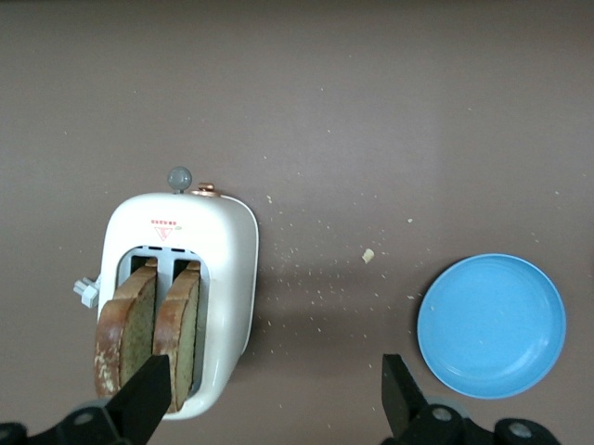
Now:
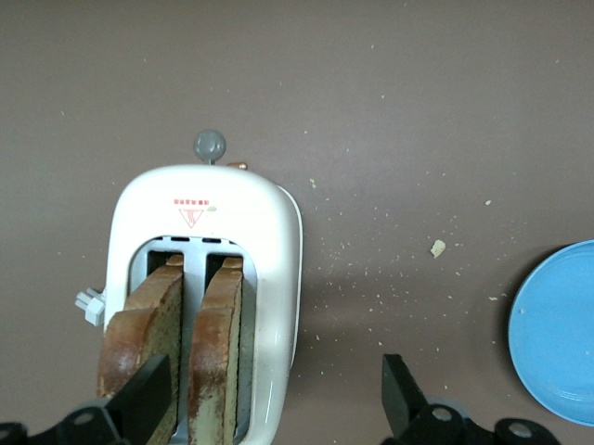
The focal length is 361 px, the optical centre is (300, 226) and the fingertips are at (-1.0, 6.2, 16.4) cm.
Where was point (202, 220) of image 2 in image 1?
[171, 235]
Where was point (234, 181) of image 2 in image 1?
[195, 208]
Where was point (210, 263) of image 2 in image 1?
[177, 266]
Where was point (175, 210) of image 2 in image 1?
[152, 228]
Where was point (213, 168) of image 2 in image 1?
[180, 197]
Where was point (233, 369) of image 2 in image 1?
[189, 342]
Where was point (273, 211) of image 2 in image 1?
[223, 231]
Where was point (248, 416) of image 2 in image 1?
[200, 376]
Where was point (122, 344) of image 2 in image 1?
[111, 321]
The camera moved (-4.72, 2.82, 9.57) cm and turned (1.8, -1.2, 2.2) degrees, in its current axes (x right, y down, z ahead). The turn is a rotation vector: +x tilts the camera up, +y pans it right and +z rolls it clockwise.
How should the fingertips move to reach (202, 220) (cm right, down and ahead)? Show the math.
Same point in image 1: (171, 235)
Lens distortion: small
With the camera's turn undone = (171, 235) rotated by (-1.8, 1.2, -2.2) degrees = (180, 251)
Shift in y = 251 - 220 = 31 px
Pixels from centre = 251 - 226 = 25 px
Depth = (focal length * move down - pixels from centre * move ahead) / shift = (361 * 2.82 - 25 * 9.57) / 31 = (1018.02 - 239.25) / 31 = 778.77 / 31 = 25.1 cm
Right of the camera = (x - centre x) * depth / focal length = (202 - 300) * 25.1 / 361 = -6.8 cm
Down from the camera = (y - centre y) * depth / focal length = (220 - 226) * 25.1 / 361 = -0.4 cm
From the fingertips = (right, down, depth) - fingertips = (-6.8, -0.4, 25.1) - (-1.0, 6.2, 16.4) = (-5.8, -6.6, 8.7) cm
Between the fingers? no
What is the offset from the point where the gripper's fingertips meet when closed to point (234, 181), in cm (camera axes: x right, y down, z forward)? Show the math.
Same point in image 1: (195, 208)
Lens distortion: small
With the camera's turn undone = (195, 208) rotated by (-1.8, 1.2, -2.2) degrees = (203, 223)
Shift in y = 223 - 181 = 42 px
Pixels from centre = 223 - 226 = -3 px
Depth = (focal length * move down - pixels from centre * move ahead) / shift = (361 * 2.82 - (-3) * 9.57) / 42 = (1018.02 - (-28.71)) / 42 = 1046.73 / 42 = 24.9 cm
Right of the camera = (x - centre x) * depth / focal length = (234 - 300) * 24.9 / 361 = -4.6 cm
Down from the camera = (y - centre y) * depth / focal length = (181 - 226) * 24.9 / 361 = -3.1 cm
From the fingertips = (right, down, depth) - fingertips = (-4.6, -3.1, 24.9) - (-1.0, 6.2, 16.4) = (-3.6, -9.3, 8.5) cm
Between the fingers? no
